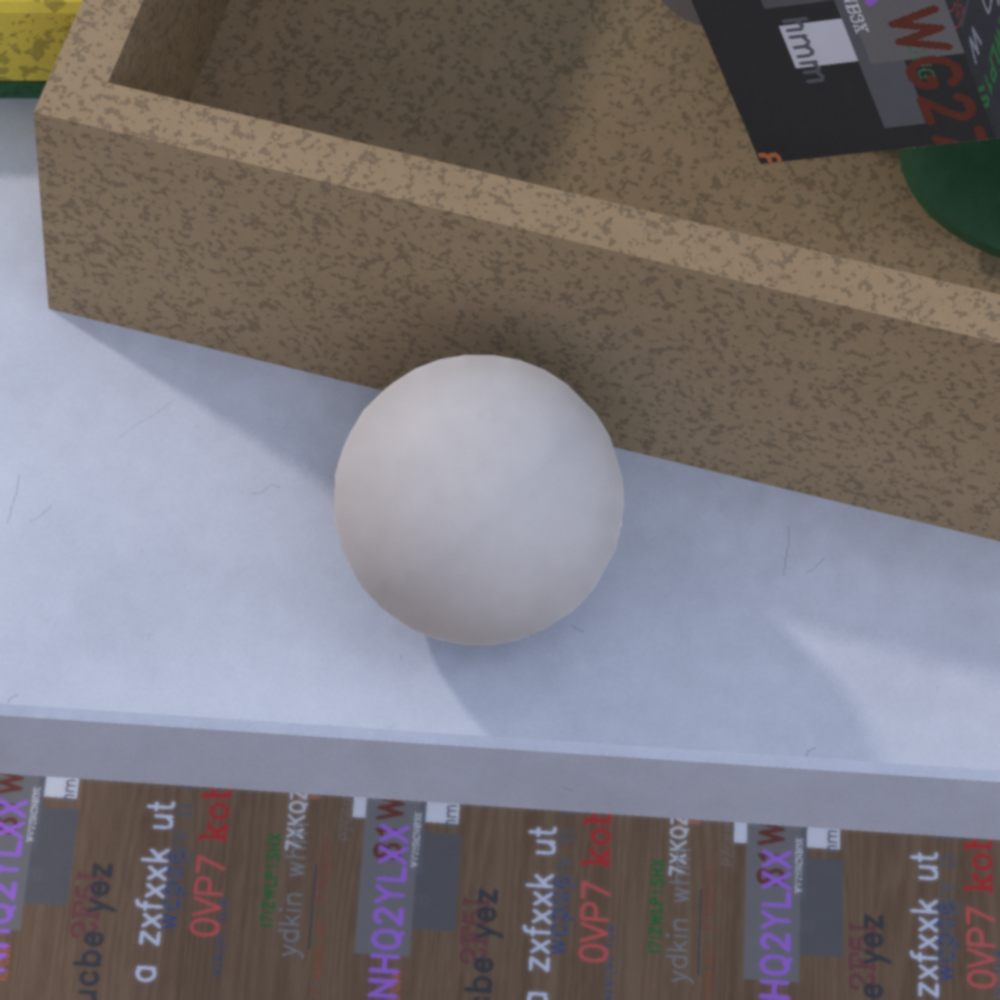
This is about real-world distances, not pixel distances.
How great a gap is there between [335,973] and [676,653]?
2.440ft

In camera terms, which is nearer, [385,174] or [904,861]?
[385,174]

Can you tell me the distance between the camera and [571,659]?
1007 millimetres

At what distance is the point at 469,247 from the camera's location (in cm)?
99.4

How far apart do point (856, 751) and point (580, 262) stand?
13.0 centimetres

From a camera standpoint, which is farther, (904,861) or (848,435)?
(904,861)

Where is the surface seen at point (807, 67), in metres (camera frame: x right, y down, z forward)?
(0.070, -0.098, 0.979)

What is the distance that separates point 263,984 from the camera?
1.72m

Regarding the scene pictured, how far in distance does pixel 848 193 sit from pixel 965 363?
0.12 m

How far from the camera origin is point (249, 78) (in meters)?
1.10

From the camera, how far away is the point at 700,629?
1.01 m

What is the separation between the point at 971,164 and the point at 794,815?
18.0cm

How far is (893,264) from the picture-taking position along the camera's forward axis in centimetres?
107.4

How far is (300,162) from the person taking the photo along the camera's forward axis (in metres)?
0.99

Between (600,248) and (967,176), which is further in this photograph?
(967,176)

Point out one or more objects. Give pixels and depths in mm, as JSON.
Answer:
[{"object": "ball", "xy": [478, 499], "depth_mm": 957}]

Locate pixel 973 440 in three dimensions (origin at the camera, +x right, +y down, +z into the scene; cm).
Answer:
(11.0, -1.4, 100.2)

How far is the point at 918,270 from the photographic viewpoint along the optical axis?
3.520 ft
